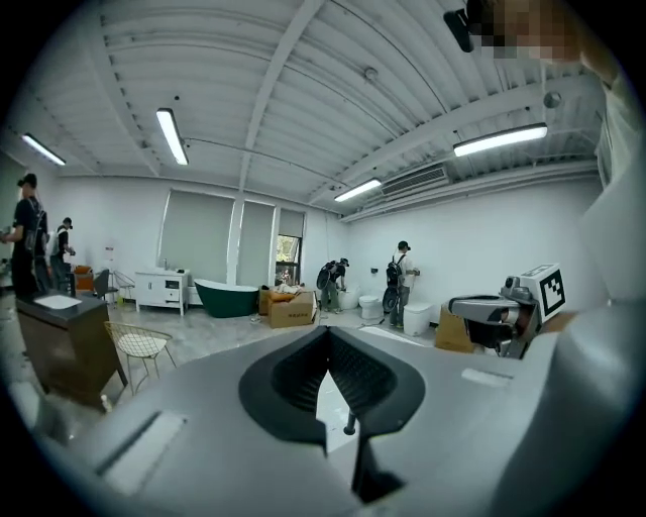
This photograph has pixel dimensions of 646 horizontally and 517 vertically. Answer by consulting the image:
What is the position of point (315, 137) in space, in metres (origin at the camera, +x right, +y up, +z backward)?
(-0.122, 1.631, -1.736)

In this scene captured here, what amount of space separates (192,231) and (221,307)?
170.9 centimetres

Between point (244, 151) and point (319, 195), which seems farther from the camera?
point (319, 195)

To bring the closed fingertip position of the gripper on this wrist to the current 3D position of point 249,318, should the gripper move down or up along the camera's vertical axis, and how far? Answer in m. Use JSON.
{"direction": "down", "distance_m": 1.079}

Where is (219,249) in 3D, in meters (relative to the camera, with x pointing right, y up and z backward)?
(-2.269, 0.187, -2.913)

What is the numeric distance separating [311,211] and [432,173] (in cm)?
296.8

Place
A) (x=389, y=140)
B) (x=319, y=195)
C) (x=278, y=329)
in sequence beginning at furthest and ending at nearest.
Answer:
(x=319, y=195) → (x=278, y=329) → (x=389, y=140)

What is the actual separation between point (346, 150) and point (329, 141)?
1.008ft

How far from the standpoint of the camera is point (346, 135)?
5.463 ft

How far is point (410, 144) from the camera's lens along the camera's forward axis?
4.791 feet

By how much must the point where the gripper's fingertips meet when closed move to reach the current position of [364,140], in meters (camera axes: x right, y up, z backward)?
(0.539, 1.650, -1.616)

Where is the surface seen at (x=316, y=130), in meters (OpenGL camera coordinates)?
(-0.103, 1.638, -1.610)

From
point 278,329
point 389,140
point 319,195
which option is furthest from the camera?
point 319,195

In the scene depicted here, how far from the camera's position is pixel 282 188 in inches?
127.97

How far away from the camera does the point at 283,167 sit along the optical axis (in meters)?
2.43

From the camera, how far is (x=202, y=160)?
197.4cm

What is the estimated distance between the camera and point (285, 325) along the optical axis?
8.007ft

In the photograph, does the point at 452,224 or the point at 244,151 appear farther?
the point at 452,224

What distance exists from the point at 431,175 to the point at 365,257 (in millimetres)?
2582

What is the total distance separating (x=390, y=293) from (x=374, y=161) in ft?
7.45

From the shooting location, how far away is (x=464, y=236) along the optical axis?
2.18 metres

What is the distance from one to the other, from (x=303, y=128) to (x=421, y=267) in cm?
320.2

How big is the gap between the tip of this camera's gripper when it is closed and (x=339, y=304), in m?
3.65

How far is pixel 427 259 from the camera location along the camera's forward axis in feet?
9.08

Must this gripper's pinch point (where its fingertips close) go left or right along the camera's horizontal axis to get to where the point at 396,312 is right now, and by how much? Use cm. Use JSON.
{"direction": "right", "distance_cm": 137.7}

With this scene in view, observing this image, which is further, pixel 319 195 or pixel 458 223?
pixel 319 195

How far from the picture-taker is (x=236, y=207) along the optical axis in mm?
3048
